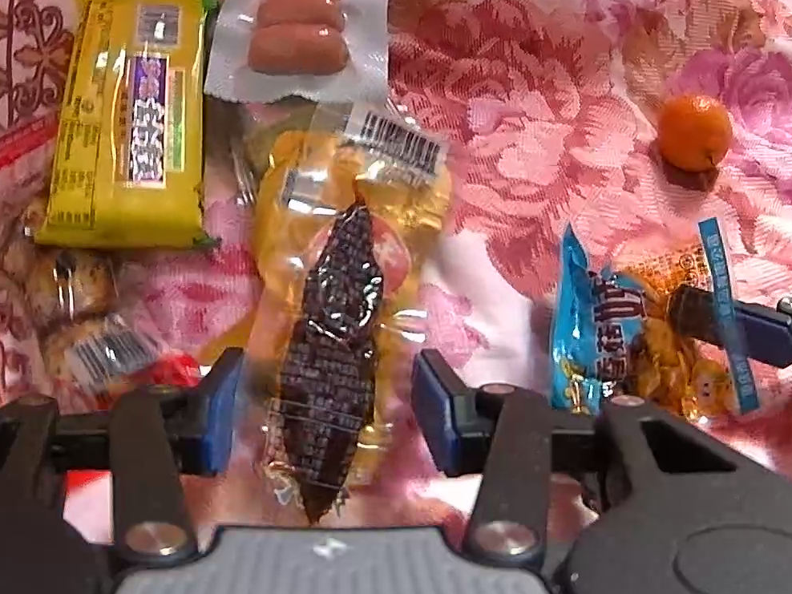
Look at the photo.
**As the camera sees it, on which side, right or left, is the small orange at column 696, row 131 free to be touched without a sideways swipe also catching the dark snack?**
Right.

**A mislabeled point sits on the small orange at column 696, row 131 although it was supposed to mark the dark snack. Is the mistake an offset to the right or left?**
Right.

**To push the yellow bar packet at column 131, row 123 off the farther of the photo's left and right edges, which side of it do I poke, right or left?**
Left.

